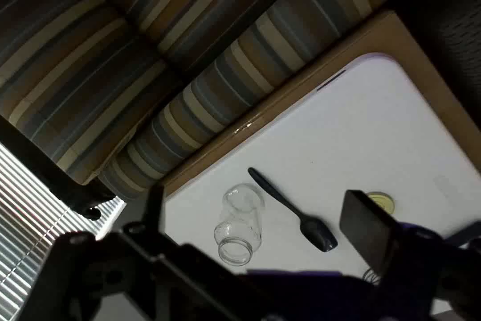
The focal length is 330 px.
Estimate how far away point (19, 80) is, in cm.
64.5
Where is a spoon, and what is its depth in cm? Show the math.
Location: (315, 231)
Edges: (252, 167), (332, 248)
Span in pixels = √((332 − 252)² + (248 − 167)²) = 114 px
True span ≈ 24.7 cm
Depth = focal length × true span / span in pixels = 330 × 24.7 / 114 = 71.5 cm
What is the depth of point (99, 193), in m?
1.116
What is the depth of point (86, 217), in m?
1.193
